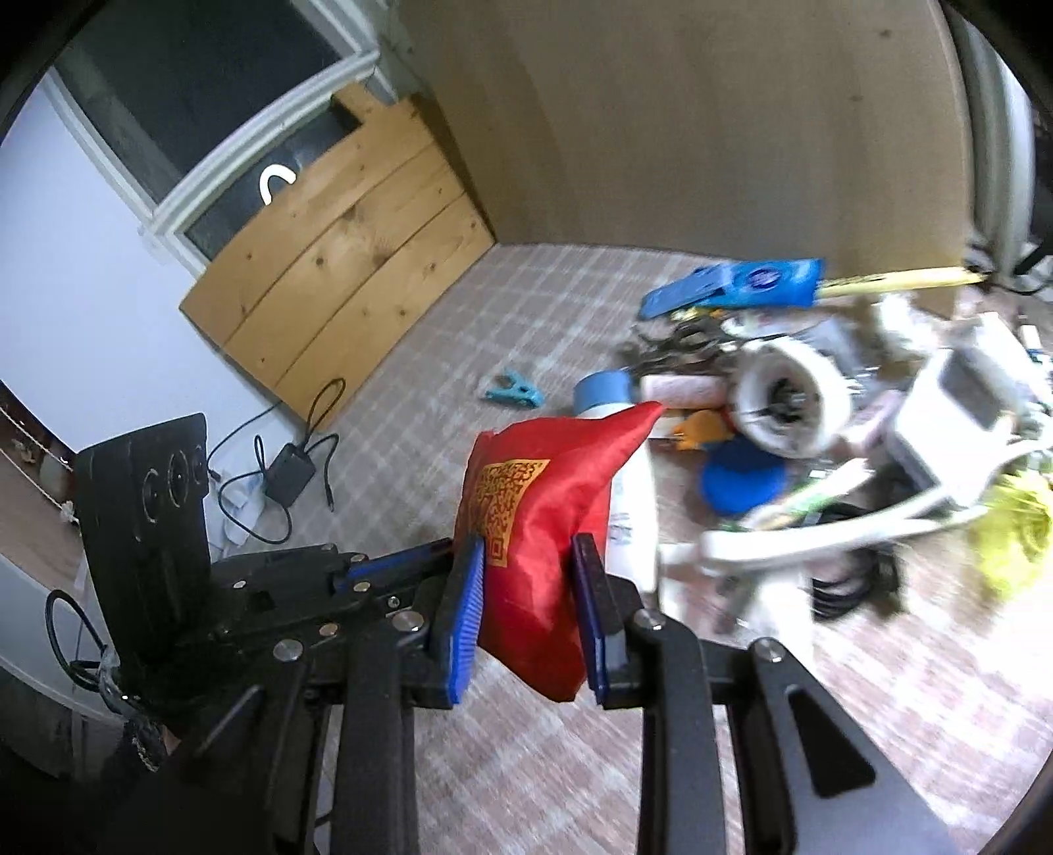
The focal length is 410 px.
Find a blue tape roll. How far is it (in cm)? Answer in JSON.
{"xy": [603, 389], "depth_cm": 25.6}
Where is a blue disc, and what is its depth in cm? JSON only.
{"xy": [744, 484], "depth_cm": 18.9}
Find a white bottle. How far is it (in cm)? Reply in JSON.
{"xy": [632, 507], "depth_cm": 21.0}
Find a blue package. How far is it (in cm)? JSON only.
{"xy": [738, 283], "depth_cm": 26.1}
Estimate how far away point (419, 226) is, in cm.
48.4
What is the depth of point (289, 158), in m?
0.396
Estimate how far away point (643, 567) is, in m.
0.194
